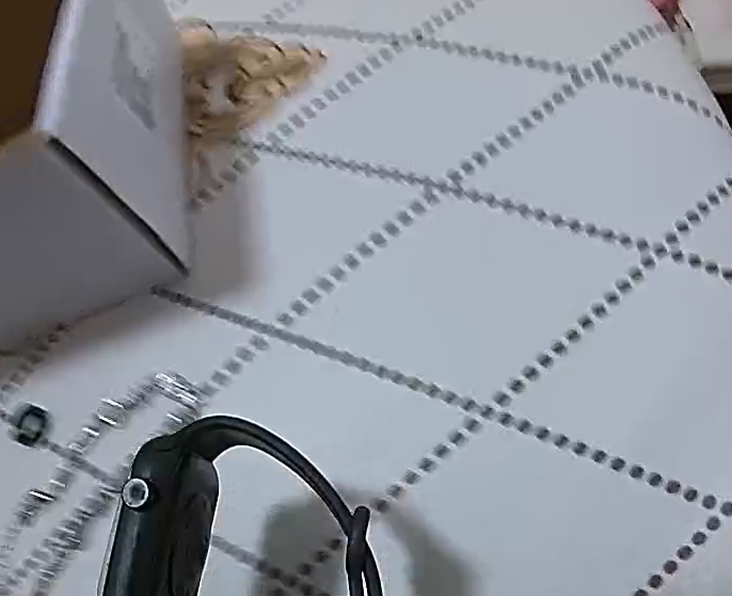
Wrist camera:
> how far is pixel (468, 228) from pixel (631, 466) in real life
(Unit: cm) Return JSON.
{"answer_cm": 7.5}
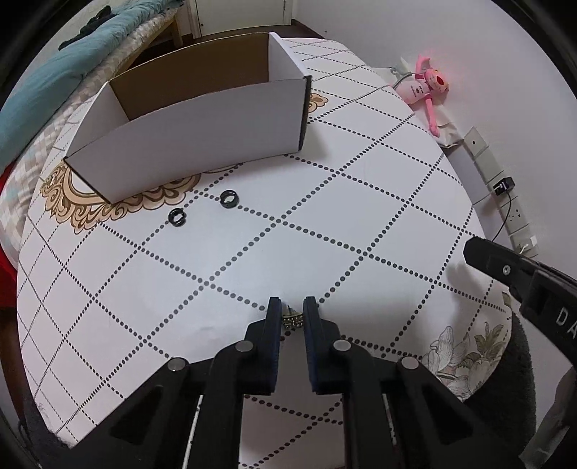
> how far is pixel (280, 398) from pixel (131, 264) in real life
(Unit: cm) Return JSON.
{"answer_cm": 13.6}
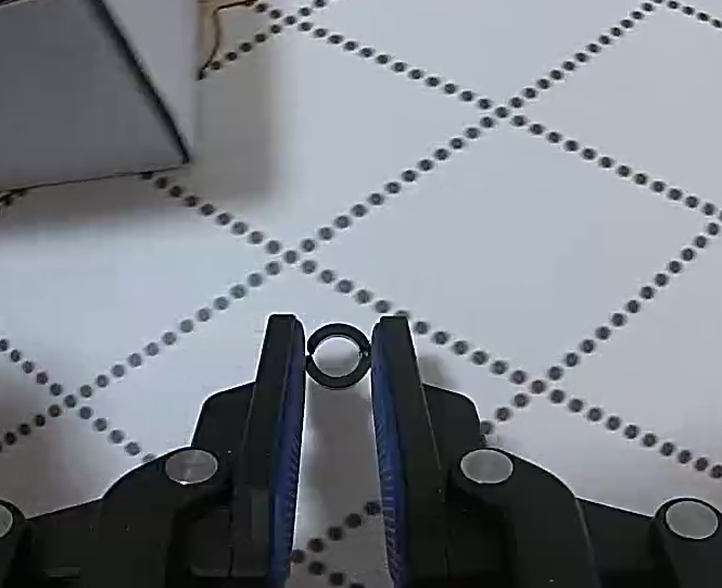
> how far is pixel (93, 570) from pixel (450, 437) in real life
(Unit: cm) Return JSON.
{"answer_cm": 4.8}
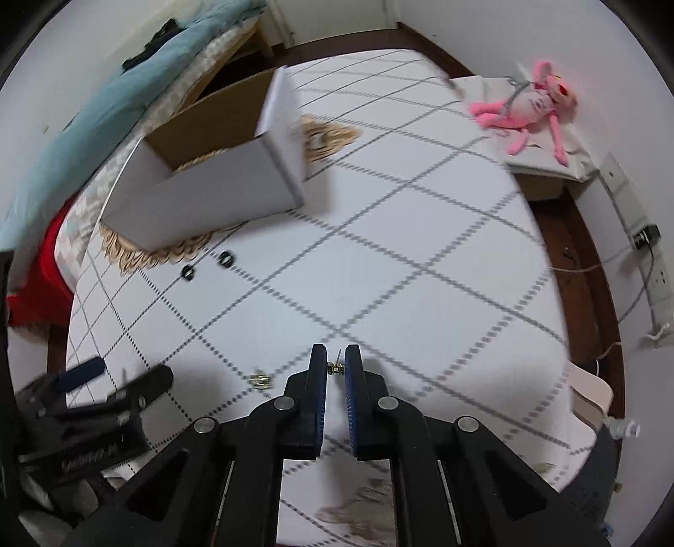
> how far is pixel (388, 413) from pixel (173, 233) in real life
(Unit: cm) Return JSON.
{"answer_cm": 21.3}
